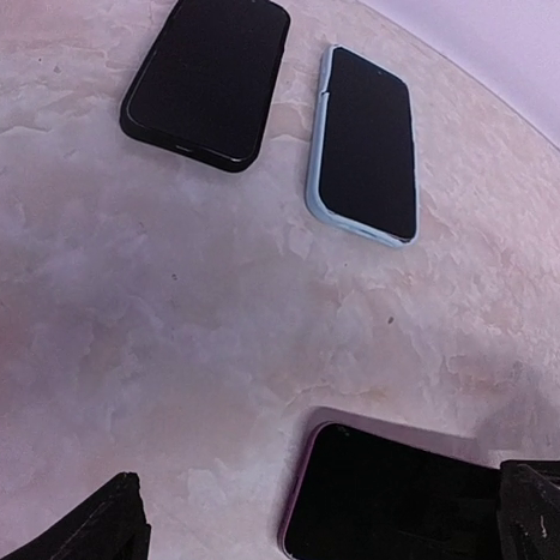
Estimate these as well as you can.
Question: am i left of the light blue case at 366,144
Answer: yes

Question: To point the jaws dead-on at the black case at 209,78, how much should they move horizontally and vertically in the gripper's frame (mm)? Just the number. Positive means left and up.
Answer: (59, 99)

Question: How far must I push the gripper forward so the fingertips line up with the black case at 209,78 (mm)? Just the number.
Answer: 175

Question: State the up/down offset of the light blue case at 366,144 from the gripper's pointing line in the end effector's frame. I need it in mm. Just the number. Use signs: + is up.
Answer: 56

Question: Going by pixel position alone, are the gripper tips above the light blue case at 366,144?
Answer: no

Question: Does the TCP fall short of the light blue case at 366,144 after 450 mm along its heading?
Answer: no

